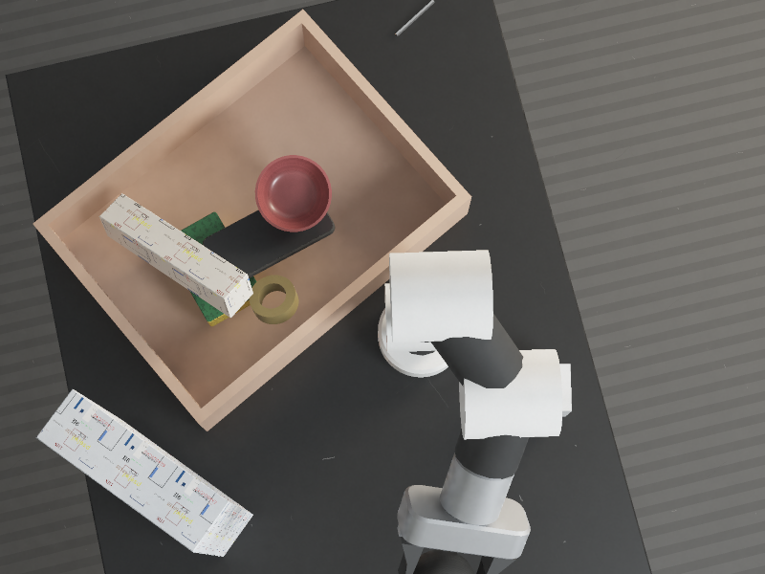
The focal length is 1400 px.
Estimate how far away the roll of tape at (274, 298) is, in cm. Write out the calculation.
Physical span ~ 5.2 cm
Edges: (253, 310), (294, 289)
Apparent span = sqrt((294 - 253)**2 + (310 - 289)**2) = 46 px
Depth = focal length * physical span / apparent span = 1400 * 5.2 / 46 = 158.3 cm
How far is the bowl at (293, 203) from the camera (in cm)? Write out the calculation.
Physical span ~ 8.6 cm
Edges: (293, 155), (293, 231)
Apparent span = 231 - 155 = 76 px
Depth = focal length * physical span / apparent span = 1400 * 8.6 / 76 = 158.4 cm
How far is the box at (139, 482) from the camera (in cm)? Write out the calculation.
Physical span ~ 6.0 cm
Edges: (125, 502), (163, 450)
Apparent span = sqrt((163 - 125)**2 + (502 - 450)**2) = 64 px
Depth = focal length * physical span / apparent span = 1400 * 6.0 / 64 = 131.2 cm
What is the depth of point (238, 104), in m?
1.70
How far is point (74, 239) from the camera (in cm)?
166.1
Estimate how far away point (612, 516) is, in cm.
160.0
